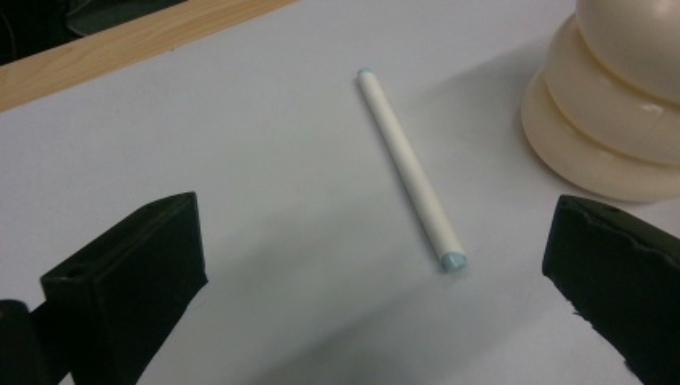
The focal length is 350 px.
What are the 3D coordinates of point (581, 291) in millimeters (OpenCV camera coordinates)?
(54, 22, 77)

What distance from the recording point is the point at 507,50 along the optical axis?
251mm

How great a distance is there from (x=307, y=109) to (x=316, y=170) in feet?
0.165

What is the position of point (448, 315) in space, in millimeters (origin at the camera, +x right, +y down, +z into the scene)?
(51, 58, 162)

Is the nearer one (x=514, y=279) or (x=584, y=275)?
(x=584, y=275)

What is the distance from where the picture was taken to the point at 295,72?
25.2 cm

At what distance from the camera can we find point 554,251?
0.084m

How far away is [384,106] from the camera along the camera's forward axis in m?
0.216

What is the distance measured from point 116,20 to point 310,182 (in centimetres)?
162.7

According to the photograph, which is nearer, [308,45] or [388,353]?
[388,353]

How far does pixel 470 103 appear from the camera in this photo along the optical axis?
227mm

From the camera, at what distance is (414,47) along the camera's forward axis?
25.8 cm

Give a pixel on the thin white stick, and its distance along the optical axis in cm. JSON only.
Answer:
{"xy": [409, 169], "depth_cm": 19.2}

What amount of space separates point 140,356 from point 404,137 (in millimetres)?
172

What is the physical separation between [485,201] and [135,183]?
8.14 inches

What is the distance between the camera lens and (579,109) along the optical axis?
160 mm

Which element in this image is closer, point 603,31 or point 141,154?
point 603,31

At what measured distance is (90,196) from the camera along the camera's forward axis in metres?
0.209
